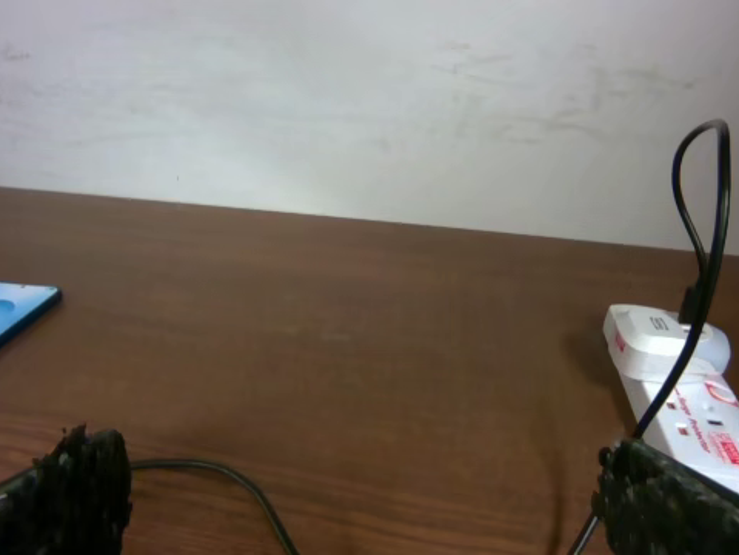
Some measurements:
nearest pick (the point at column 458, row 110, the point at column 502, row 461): the point at column 502, row 461
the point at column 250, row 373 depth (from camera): 37.4 centimetres
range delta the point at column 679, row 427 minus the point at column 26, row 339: -9.5 centimetres
